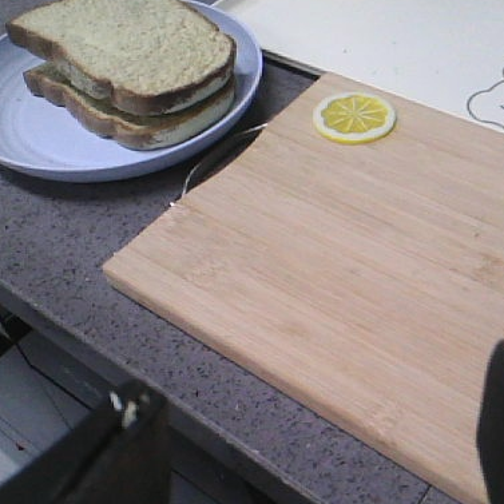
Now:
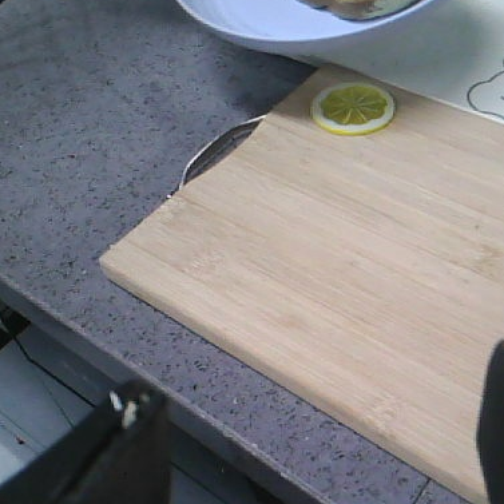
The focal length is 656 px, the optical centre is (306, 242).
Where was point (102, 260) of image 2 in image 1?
[105, 267]
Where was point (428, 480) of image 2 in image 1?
[429, 487]
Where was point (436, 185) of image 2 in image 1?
[436, 193]
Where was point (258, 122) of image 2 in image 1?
[260, 130]
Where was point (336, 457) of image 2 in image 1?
[337, 464]
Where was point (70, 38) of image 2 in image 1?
hidden
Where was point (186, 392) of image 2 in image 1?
[188, 399]
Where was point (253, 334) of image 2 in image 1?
[255, 341]
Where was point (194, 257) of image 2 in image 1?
[196, 264]
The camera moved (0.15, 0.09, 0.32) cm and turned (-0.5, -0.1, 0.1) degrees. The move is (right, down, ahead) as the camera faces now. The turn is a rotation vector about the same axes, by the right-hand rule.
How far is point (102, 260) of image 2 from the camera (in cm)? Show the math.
Same point in image 1: (105, 267)
Lens distortion: small
With the camera's turn undone = (105, 267) rotated by (0.5, 0.1, -0.1) degrees = (106, 262)
Disparity in x = 106 - 102 = 4 px, too small to triangulate
Depth ≈ 37.7 cm
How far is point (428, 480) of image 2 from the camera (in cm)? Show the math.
Same point in image 1: (429, 487)
Lens distortion: small
With the camera's turn undone = (429, 487) rotated by (0.5, 0.1, -0.1) degrees = (430, 480)
Disparity in x = 430 - 428 = 2 px, too small to triangulate
Depth ≈ 30.3 cm
